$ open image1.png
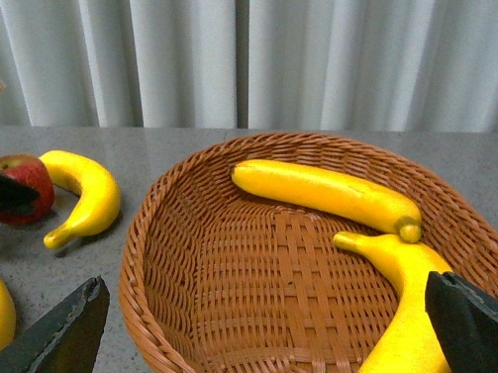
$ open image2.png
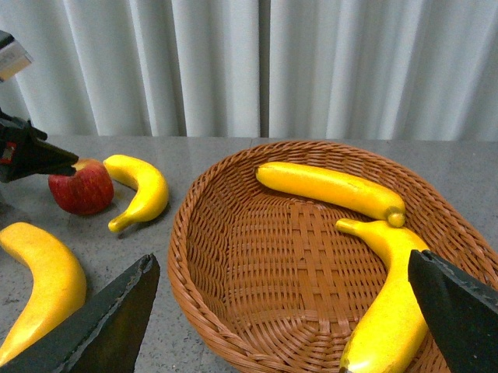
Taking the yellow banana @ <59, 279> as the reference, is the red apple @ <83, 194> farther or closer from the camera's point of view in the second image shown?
farther
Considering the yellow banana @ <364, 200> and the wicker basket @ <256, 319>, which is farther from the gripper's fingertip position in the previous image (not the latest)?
yellow banana
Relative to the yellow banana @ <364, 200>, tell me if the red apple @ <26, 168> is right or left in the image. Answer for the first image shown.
left
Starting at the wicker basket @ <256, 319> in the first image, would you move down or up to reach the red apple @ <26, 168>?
up
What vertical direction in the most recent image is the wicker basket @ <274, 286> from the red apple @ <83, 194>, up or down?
down
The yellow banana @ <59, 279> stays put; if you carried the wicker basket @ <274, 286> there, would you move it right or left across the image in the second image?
left
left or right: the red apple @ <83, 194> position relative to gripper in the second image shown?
left
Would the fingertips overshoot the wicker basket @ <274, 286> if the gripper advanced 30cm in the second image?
Yes.
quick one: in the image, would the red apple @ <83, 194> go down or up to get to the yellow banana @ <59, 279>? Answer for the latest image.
down
